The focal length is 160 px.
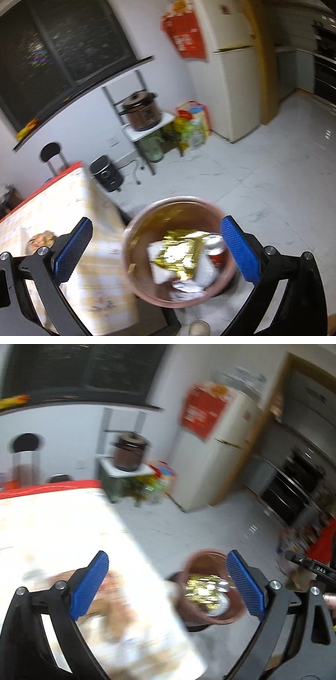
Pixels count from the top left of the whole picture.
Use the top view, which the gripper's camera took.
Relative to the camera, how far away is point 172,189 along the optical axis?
4.281 ft

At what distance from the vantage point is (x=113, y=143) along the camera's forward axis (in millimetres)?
1541

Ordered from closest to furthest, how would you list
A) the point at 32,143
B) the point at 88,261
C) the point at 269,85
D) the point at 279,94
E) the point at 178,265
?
1. the point at 88,261
2. the point at 178,265
3. the point at 32,143
4. the point at 269,85
5. the point at 279,94

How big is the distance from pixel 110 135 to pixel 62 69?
84.3 cm

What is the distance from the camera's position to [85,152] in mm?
1421

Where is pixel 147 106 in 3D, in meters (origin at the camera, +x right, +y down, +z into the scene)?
(-0.144, -0.449, 1.081)

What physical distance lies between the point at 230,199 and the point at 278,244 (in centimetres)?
49.0

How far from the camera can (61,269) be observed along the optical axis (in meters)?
0.056

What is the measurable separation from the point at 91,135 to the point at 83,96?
0.396 meters

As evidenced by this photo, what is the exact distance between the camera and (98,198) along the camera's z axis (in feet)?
1.686

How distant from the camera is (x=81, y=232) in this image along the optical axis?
8.7cm

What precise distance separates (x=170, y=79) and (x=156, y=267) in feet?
5.181

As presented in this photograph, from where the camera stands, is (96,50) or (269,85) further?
(269,85)

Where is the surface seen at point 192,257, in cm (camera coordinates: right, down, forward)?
(6.2, 21.4, 33.7)

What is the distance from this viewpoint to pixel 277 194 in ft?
3.152

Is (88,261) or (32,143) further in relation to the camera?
(32,143)

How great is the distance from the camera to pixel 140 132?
1.226 meters
